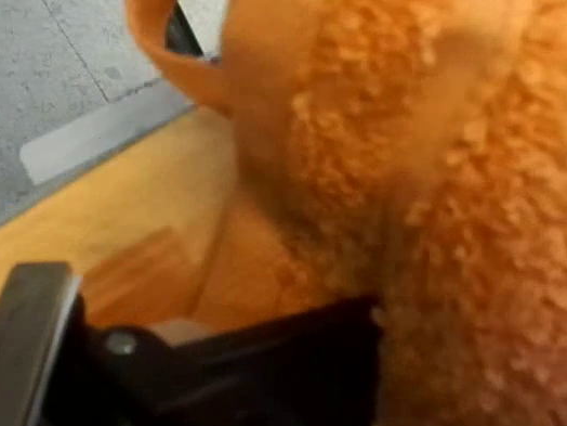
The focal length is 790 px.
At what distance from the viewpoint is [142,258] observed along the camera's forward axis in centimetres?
14.7

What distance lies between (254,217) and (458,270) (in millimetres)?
39

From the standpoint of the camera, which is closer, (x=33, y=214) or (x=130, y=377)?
(x=130, y=377)

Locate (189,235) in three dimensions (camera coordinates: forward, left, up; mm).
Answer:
(147, 17, -4)

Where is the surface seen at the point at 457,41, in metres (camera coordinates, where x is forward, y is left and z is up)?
(0.114, -0.025, 0.025)

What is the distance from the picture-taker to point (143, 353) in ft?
0.361

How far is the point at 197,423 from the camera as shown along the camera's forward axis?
0.298 feet

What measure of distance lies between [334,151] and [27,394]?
0.184ft

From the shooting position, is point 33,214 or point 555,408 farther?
point 33,214

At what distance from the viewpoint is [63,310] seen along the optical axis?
0.120 metres

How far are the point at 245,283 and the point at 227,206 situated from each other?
0.014m

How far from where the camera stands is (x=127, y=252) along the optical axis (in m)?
0.147

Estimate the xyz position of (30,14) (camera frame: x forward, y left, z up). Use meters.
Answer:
(0.684, 0.222, 0.174)

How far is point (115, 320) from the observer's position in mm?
147

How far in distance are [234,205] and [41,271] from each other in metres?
0.035

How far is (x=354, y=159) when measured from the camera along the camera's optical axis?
122 mm

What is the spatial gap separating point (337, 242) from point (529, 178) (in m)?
0.033

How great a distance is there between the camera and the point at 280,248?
0.137 meters

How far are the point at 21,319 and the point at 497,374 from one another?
6.9 cm

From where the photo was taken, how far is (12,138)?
2.280 feet
